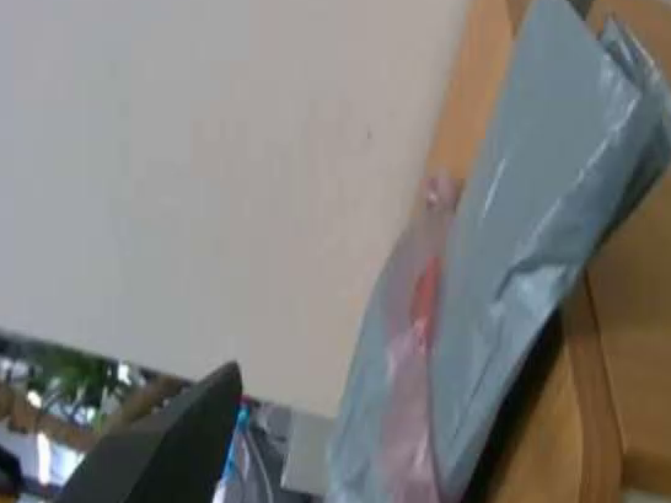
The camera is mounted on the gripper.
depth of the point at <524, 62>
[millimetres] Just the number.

179

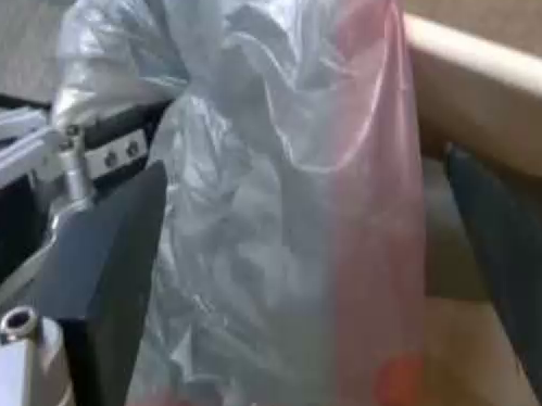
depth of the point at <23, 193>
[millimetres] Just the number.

194

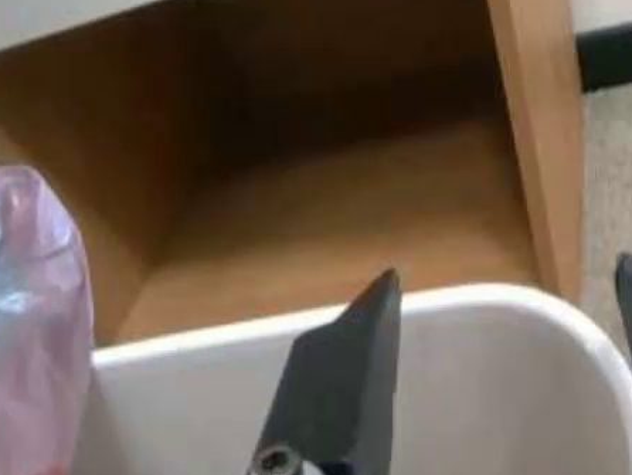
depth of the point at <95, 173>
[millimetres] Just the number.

639

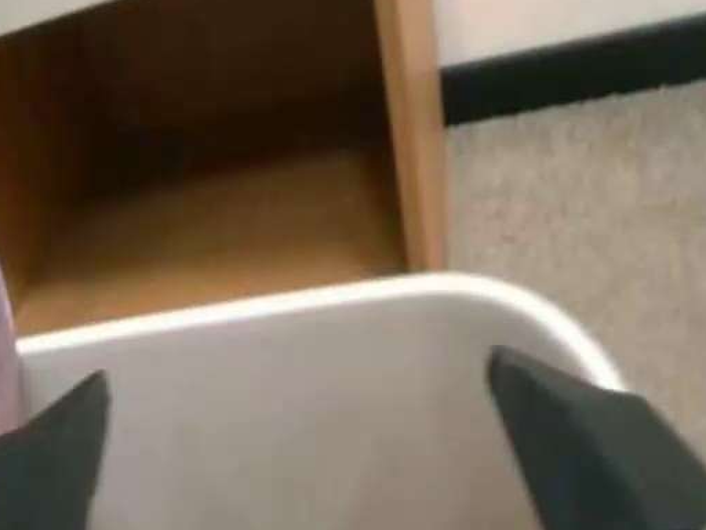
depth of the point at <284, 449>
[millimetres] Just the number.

235

